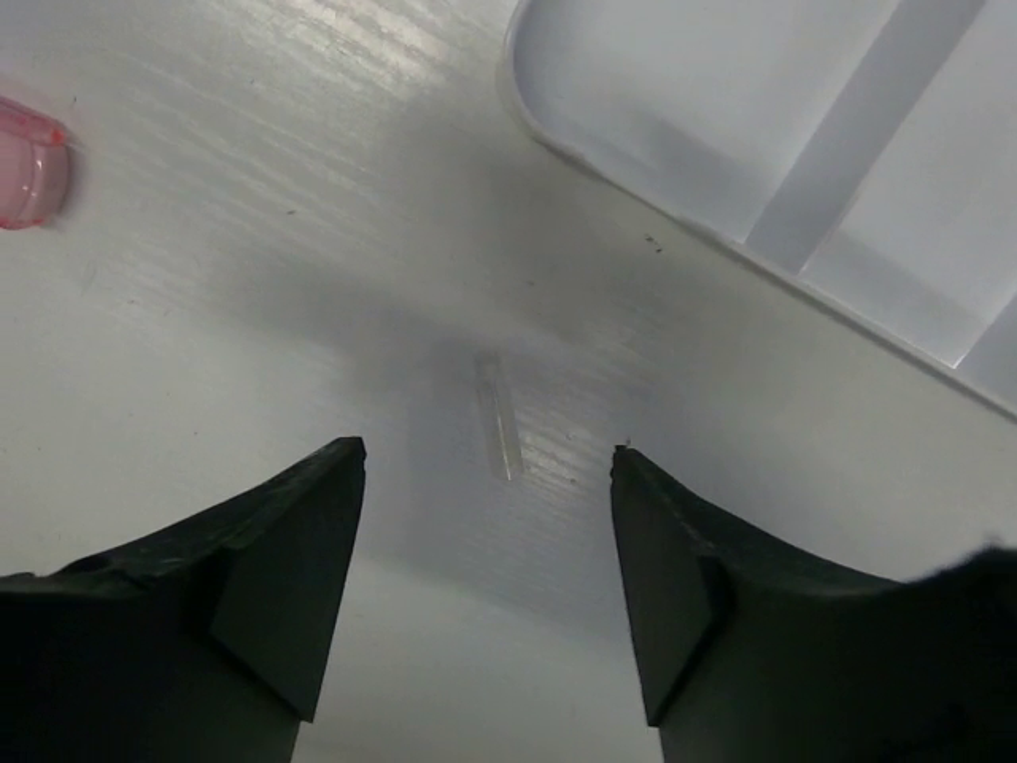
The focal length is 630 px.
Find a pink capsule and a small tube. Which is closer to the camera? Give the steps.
Pink capsule: pixel (34, 151), depth ≈ 14.3 cm
Small tube: pixel (493, 390), depth ≈ 18.1 cm
Compare the depths: 14.3 < 18.1
Closer to the camera: pink capsule
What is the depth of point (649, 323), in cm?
17.6
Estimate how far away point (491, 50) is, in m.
0.146
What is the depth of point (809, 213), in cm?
16.3
